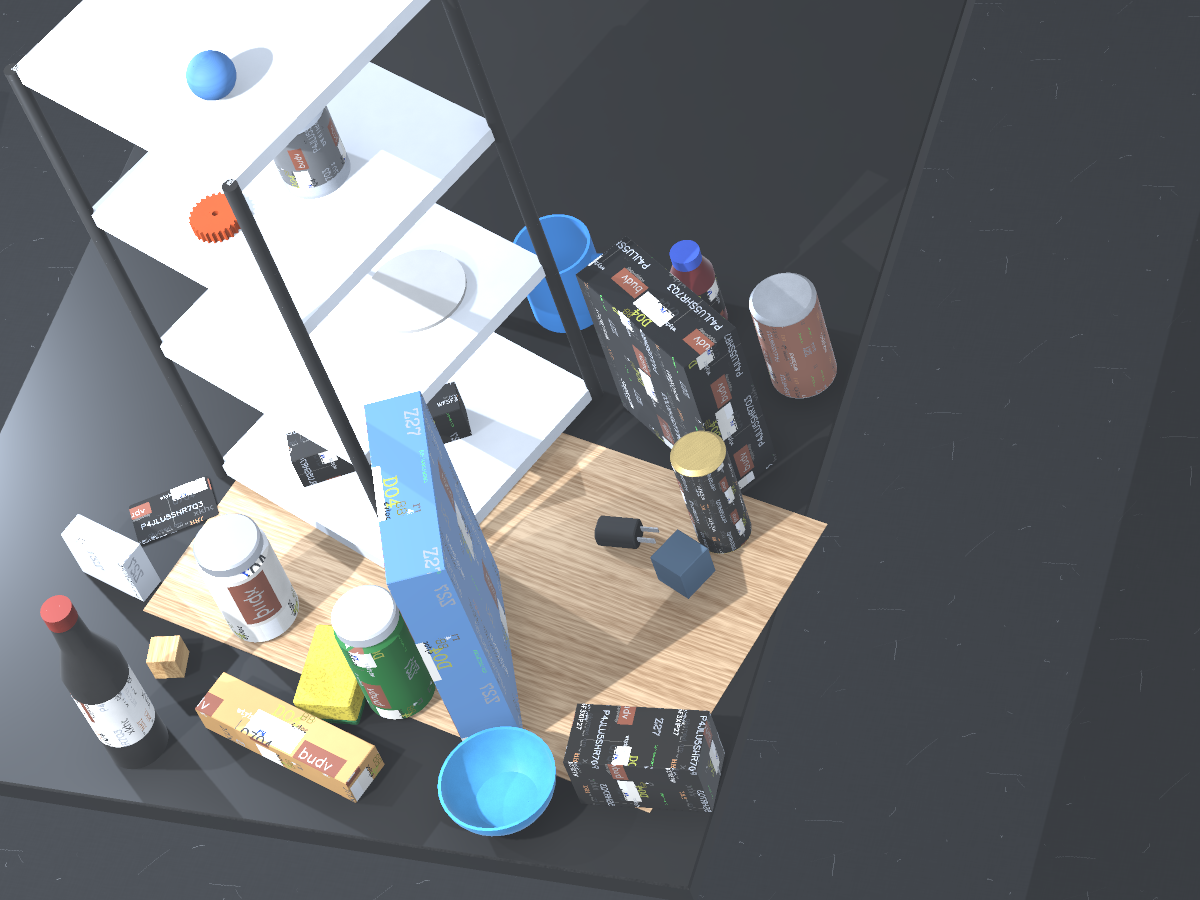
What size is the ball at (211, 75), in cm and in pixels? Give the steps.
Real span ~ 4.2 cm
Opposite edges: (193, 57), (228, 92)
Span in the image = sqrt((228 - 193)**2 + (92 - 57)**2) = 49 px
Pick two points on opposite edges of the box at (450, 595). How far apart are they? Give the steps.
Real span ~ 32.7 cm
Opposite edges: (367, 404), (507, 725)
Span in the image = sqrt((507 - 367)**2 + (725 - 404)**2) = 350 px
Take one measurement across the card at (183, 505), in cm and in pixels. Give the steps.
Real span ~ 8.5 cm
Opposite edges: (134, 525), (213, 494)
Span in the image = sqrt((213 - 134)**2 + (525 - 494)**2) = 85 px
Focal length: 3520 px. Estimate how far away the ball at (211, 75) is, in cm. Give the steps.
Depth = focal length * real span / span in the image = 3520 * 4.2 / 49 = 301.7 cm
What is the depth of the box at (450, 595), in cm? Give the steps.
Depth = focal length * real span / span in the image = 3520 * 32.7 / 350 = 328.9 cm
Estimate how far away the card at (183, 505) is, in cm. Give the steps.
Depth = focal length * real span / span in the image = 3520 * 8.5 / 85 = 352.0 cm
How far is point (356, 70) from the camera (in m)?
3.006
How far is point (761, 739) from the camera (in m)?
4.274
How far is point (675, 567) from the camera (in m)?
3.307
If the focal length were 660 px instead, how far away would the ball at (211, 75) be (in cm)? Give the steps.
Depth = focal length * real span / span in the image = 660 * 4.2 / 49 = 56.6 cm
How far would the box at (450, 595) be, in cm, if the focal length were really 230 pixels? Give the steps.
Depth = focal length * real span / span in the image = 230 * 32.7 / 350 = 21.5 cm
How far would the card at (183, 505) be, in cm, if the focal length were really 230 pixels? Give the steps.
Depth = focal length * real span / span in the image = 230 * 8.5 / 85 = 23.0 cm
